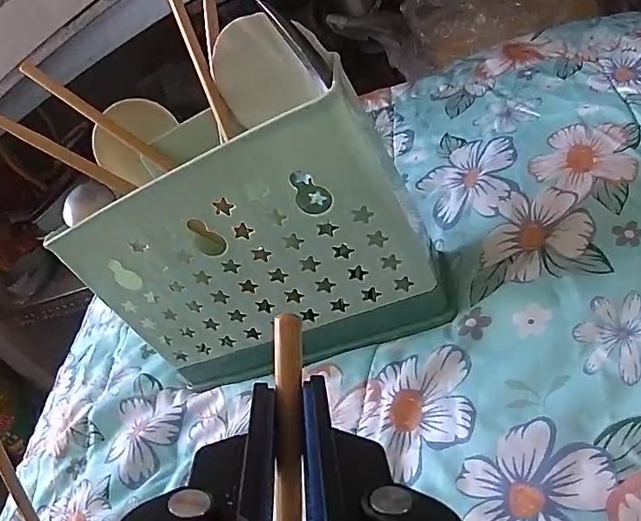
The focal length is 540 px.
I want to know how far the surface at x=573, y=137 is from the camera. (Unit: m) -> ~0.305 metres
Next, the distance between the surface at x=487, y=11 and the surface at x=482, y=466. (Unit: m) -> ~0.416 metres
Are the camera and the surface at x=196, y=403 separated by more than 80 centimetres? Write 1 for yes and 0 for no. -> 0
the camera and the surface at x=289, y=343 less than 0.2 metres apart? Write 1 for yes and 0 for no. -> 1
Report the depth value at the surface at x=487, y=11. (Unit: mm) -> ~456 millimetres
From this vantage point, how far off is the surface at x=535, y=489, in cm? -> ~19.2 centimetres
